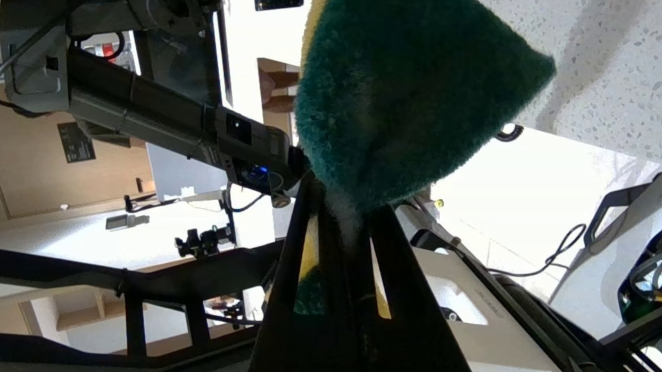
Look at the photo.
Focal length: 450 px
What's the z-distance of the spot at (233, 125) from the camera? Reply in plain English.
The spot at (233, 125) sits about 586 millimeters away.
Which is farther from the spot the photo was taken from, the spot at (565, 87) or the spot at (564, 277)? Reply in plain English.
Farther: the spot at (564, 277)
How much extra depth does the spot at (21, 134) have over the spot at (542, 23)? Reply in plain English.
Something like 2661 millimeters.
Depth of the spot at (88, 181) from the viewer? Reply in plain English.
3294 millimeters or so.
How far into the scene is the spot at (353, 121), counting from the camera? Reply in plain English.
I'd say 94 millimeters.
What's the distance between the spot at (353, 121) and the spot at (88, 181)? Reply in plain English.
I'd say 3694 millimeters.
